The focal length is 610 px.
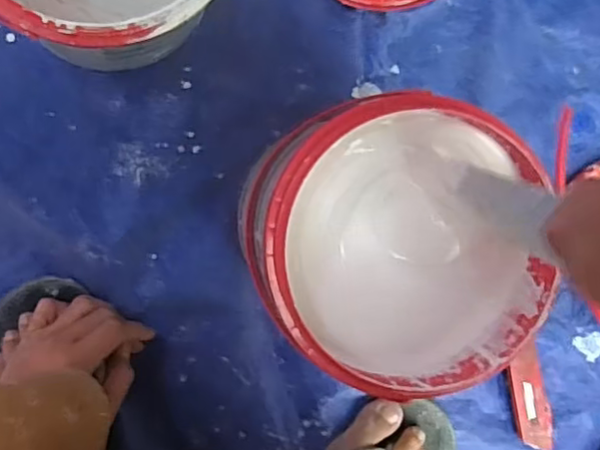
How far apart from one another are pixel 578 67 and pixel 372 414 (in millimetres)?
366

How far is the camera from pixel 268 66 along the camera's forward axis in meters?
0.53

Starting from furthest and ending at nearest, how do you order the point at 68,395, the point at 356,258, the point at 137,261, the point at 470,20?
the point at 470,20 > the point at 137,261 > the point at 356,258 > the point at 68,395

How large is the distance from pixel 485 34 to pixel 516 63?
3.9 cm

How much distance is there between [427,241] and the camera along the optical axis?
1.473 ft

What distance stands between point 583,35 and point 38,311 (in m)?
0.54

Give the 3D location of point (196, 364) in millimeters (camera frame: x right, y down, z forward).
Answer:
(-95, 122, 540)

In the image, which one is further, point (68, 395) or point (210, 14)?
point (210, 14)

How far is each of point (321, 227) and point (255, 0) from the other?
219 mm

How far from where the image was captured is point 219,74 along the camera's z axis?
1.705ft

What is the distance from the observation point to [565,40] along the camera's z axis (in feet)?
1.95

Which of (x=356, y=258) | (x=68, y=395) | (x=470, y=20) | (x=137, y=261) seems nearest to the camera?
(x=68, y=395)

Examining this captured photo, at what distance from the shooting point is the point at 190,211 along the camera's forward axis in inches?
20.57

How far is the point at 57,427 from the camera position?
33.7 centimetres

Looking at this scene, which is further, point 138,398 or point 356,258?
point 138,398

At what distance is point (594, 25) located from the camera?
594 mm

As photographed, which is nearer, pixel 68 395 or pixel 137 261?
pixel 68 395

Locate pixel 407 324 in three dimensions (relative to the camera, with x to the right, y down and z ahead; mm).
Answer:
(70, 67, 447)

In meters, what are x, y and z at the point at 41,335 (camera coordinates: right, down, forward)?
(-0.204, 0.087, 0.460)

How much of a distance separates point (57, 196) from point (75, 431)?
0.646ft

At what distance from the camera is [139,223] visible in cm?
50.4

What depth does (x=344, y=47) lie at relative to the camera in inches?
21.31

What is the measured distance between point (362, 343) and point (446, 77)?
273 mm
